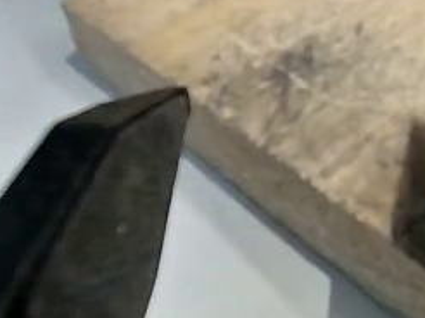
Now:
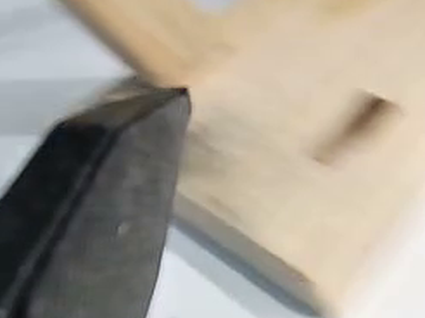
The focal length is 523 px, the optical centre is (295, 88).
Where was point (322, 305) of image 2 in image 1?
out of view
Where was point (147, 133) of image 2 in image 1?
on the gripper
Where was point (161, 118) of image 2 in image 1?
on the gripper
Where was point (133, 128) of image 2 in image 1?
on the gripper
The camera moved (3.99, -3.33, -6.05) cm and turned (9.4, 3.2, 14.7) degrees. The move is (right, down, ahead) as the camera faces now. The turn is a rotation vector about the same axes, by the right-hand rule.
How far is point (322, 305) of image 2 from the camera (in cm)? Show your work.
Same point in image 1: out of view, so can't triangulate
Depth ≈ 14.8 cm
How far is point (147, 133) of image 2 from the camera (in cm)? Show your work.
Same point in image 1: it moves with the camera, so can't triangulate
Depth ≈ 8.2 cm
